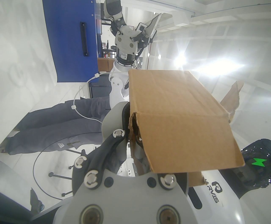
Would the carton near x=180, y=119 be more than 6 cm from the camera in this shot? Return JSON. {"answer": true}
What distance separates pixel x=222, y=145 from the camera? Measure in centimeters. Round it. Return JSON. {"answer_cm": 7}
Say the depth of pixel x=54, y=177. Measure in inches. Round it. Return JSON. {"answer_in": 56}
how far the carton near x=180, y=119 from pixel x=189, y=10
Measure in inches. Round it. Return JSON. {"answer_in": 259}
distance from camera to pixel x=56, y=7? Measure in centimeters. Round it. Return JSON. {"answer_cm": 36}
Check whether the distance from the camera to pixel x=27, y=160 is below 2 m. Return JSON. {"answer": true}
